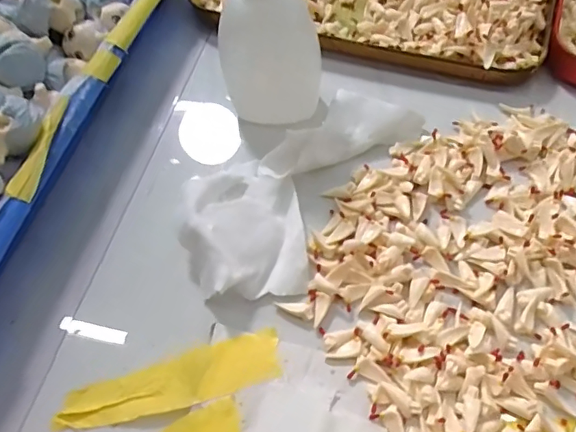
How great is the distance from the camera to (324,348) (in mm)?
189

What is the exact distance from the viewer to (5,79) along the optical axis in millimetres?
232

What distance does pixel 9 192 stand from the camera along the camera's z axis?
0.203 m

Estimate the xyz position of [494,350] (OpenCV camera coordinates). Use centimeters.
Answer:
(7.9, 5.1, 18.2)

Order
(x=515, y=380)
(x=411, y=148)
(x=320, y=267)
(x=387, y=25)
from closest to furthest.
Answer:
(x=515, y=380), (x=320, y=267), (x=411, y=148), (x=387, y=25)

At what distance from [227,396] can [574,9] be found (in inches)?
10.61

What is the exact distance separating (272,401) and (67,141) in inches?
5.55

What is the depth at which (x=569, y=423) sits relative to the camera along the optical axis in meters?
0.168

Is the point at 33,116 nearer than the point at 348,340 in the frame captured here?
No

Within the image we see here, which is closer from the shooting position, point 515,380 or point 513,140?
point 515,380

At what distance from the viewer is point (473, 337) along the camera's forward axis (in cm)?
18.0

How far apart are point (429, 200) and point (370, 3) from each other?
0.135 metres

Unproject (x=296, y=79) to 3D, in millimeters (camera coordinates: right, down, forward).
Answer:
(4, -65, 237)

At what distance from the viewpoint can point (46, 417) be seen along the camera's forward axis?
7.35 inches

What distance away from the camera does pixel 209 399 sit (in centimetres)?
18.0

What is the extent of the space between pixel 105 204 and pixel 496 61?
205 millimetres

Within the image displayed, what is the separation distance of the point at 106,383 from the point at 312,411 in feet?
0.265

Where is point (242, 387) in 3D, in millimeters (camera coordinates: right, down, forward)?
(-17, 63, 182)

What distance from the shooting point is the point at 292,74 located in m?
0.234

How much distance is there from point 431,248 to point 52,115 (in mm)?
171

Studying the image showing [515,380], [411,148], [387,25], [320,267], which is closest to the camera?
[515,380]

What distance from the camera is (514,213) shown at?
21.1 cm

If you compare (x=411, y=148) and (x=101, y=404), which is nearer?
(x=101, y=404)
